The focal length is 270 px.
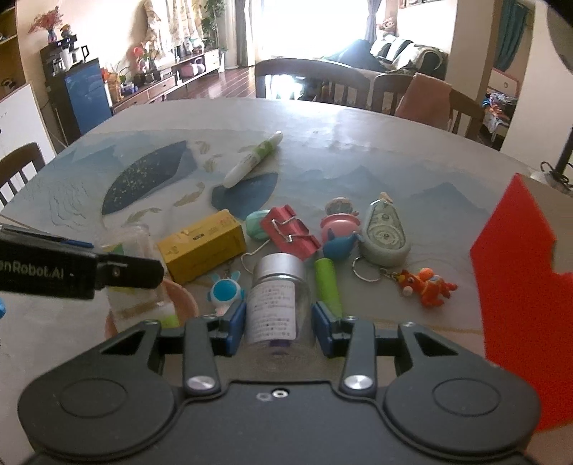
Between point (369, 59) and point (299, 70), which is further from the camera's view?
point (369, 59)

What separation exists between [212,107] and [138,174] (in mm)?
259

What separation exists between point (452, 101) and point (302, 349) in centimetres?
103.9

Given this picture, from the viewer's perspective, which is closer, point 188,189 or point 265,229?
point 265,229

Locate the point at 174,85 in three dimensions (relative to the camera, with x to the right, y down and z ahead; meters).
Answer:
(-1.343, -2.002, 2.719)

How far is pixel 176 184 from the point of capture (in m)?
0.32

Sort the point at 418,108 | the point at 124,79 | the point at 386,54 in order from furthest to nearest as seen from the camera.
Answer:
the point at 386,54, the point at 124,79, the point at 418,108

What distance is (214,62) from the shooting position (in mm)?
3371

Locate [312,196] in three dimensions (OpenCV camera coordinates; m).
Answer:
(0.035, -0.055, 0.299)

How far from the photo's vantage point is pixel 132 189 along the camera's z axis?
31.8 centimetres

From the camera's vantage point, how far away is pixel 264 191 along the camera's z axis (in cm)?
30.4

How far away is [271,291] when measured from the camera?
0.13 meters

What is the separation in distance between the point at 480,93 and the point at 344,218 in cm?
211.0

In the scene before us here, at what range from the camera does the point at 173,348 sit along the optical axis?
0.08 m

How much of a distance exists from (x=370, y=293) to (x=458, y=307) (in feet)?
0.29

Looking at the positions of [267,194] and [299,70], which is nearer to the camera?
[267,194]

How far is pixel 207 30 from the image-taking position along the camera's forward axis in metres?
3.07

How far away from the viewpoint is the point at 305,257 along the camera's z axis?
0.22 meters

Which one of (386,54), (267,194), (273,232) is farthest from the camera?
(386,54)

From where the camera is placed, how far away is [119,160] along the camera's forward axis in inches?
14.80

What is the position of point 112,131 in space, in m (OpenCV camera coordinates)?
(-0.384, -0.258, 0.475)

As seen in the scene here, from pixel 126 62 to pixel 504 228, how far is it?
3440 mm

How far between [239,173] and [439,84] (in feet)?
2.87
